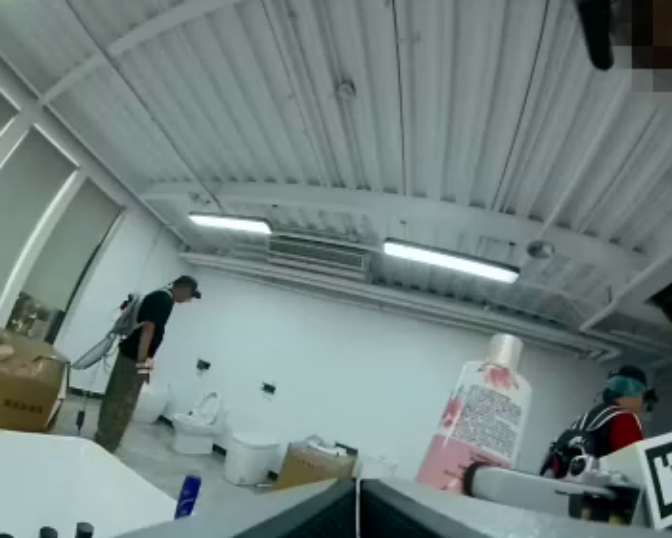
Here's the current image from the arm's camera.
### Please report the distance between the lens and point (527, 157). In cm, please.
About 176.3 cm.

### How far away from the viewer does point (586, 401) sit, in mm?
Maybe 2720 mm.

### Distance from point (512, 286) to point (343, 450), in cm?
Best guess: 273.0 cm.

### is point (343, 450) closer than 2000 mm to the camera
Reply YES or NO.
NO

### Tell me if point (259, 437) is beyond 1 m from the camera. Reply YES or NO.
YES

